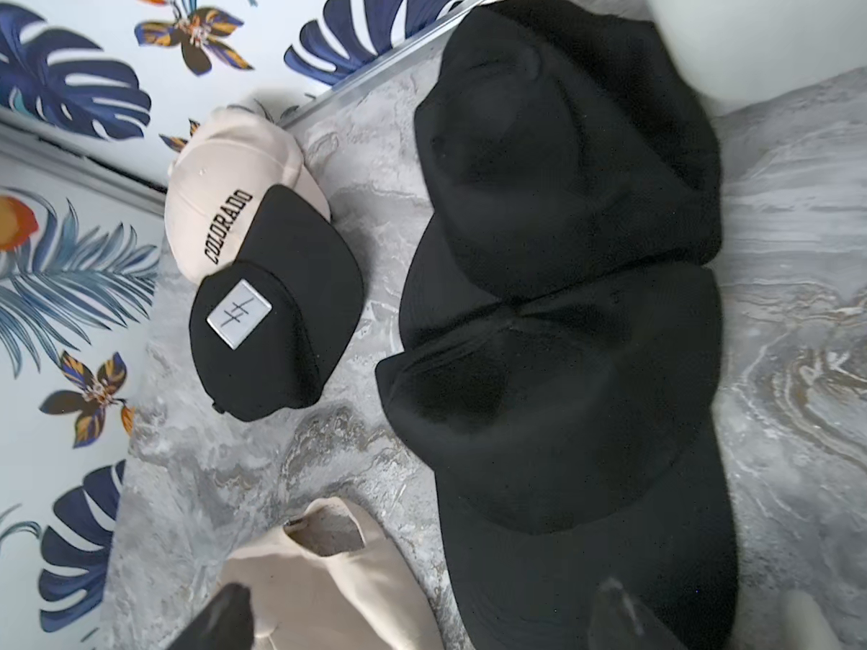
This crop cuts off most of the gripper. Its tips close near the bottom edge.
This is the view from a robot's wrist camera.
- Work out how far left or right the small white tag at 242,307 is from the claw. I need it in inches. Round it.
- left by 7 in
- Robot, how far forward along the tool axis is the small white tag at 242,307 from your fingertips (inches)? Round it.
- 14 in
